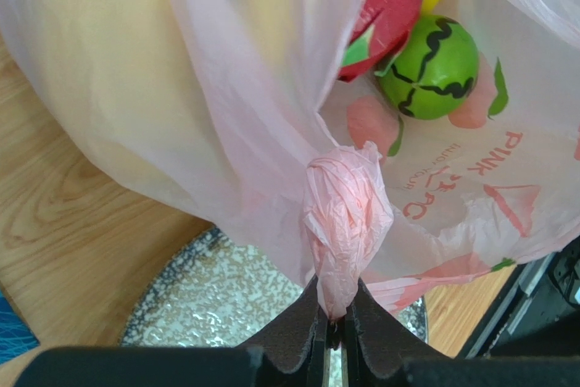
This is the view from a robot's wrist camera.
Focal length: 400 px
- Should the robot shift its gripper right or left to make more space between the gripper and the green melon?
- Left
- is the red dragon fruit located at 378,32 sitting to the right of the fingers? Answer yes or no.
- Yes
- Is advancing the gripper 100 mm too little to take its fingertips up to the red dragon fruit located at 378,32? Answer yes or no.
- Yes
